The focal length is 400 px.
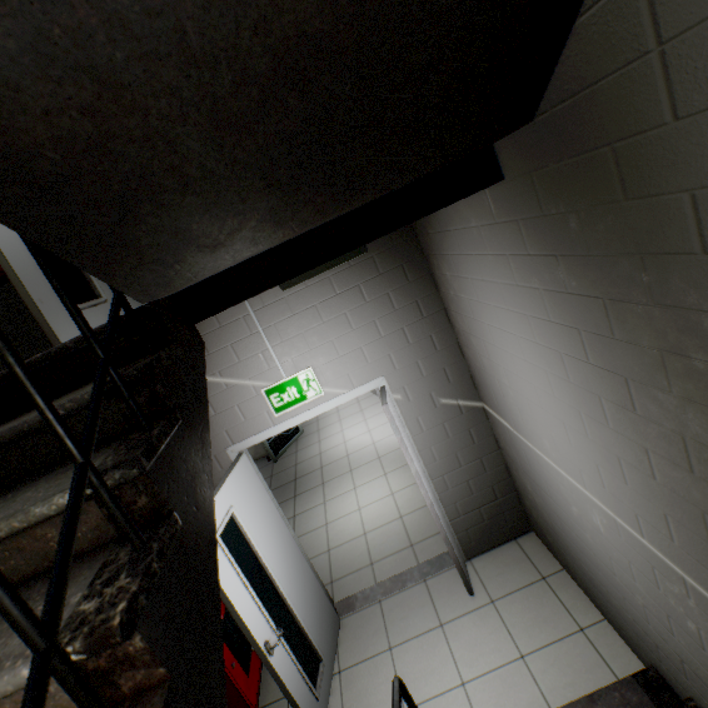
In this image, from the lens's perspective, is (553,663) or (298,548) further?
(298,548)

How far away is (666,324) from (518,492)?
3158 millimetres

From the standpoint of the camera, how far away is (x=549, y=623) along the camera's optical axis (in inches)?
132

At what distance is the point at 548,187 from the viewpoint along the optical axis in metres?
1.47

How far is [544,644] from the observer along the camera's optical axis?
3224mm

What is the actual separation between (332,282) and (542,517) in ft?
8.97

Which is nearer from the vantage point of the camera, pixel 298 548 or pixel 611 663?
pixel 611 663

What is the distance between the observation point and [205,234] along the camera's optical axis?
46.7 inches

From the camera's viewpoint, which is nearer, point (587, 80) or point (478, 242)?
point (587, 80)

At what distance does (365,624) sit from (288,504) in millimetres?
2703

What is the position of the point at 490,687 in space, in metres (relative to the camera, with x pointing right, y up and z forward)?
(1.01, -2.48, 3.11)

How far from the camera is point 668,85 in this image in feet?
3.02

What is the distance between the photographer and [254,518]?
3359 mm

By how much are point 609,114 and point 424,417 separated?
290 cm

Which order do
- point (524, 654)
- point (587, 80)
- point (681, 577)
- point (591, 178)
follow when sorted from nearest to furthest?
point (587, 80), point (591, 178), point (681, 577), point (524, 654)

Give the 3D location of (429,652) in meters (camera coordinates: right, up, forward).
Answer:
(0.63, -2.53, 3.52)

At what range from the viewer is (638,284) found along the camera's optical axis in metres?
1.29

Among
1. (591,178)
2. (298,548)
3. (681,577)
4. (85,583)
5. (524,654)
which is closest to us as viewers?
(85,583)

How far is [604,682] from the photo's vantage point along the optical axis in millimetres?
2879

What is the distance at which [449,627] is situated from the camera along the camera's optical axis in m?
3.64

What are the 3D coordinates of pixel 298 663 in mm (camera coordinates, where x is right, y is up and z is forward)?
(-448, -2438, 3236)

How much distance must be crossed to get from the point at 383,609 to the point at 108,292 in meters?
3.80

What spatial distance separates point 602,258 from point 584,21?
0.69 m
